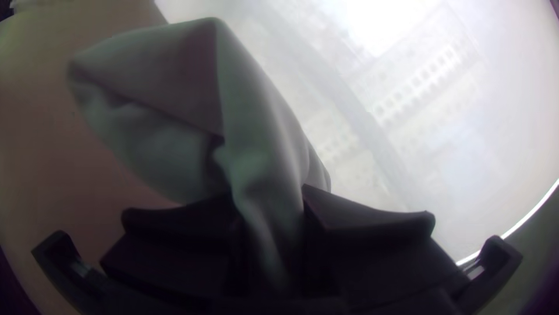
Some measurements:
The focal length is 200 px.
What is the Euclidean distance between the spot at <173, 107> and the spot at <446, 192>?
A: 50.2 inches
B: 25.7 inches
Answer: B
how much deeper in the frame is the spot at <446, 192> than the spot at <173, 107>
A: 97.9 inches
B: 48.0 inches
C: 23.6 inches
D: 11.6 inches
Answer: D
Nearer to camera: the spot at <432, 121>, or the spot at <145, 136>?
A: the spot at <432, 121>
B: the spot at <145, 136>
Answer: B
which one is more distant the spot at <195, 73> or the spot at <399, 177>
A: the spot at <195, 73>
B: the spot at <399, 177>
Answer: B
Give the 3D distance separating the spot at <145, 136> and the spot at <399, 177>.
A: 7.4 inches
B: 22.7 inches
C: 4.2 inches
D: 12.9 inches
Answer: B
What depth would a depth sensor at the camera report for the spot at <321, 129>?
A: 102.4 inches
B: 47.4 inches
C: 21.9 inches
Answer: C
